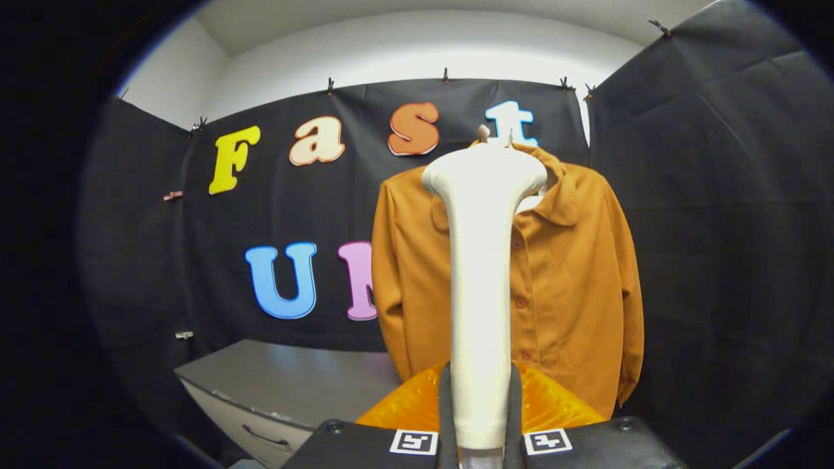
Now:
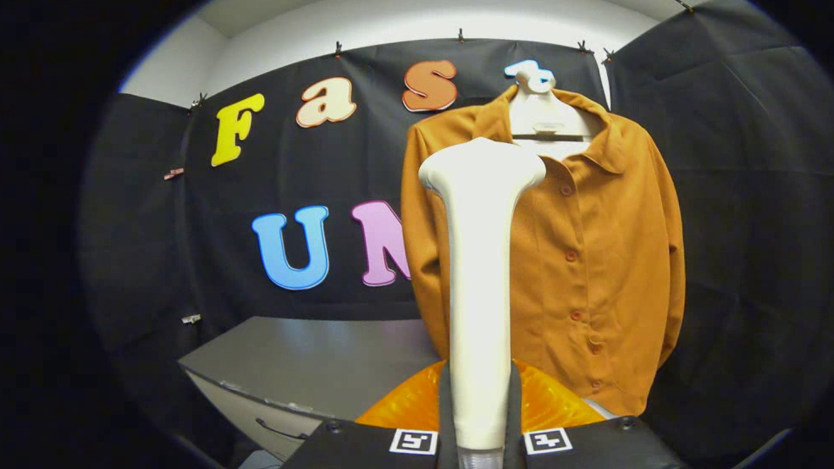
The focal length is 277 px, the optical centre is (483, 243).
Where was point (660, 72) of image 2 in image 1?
[636, 109]
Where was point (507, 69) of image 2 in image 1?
[487, 113]
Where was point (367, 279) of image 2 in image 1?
[351, 313]
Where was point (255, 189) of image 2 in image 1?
[249, 220]
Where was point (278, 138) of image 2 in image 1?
[272, 173]
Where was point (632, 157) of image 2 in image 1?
[586, 208]
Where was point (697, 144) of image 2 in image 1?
[669, 181]
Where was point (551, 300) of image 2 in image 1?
hidden
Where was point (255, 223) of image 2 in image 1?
[248, 254]
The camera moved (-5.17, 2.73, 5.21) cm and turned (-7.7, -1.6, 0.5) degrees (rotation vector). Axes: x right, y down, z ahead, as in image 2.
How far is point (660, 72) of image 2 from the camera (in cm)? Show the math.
Match in image 1: (636, 109)
Lens distortion: too large to triangulate
Estimated depth ≈ 66.3 cm
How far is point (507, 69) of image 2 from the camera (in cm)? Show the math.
Match in image 1: (487, 113)
Lens distortion: too large to triangulate
Estimated depth ≈ 87.4 cm
